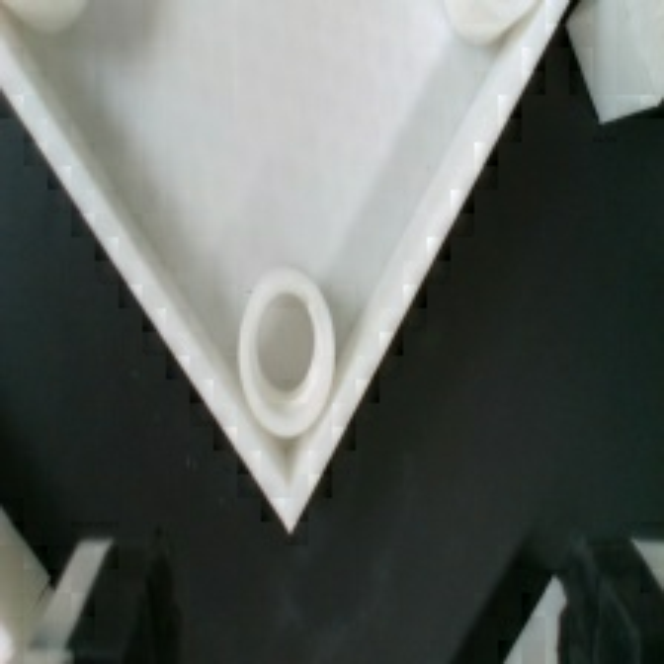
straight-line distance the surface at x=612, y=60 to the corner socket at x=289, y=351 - 14.5 centimeters
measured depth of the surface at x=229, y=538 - 18.6 centimeters
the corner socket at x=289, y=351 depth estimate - 18.3 centimeters
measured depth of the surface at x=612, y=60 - 18.8 centimeters
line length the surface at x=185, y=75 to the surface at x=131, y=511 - 9.4 centimeters
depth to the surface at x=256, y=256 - 18.0 centimeters
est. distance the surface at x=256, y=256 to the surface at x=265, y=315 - 1.3 centimeters
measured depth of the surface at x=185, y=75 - 17.3 centimeters
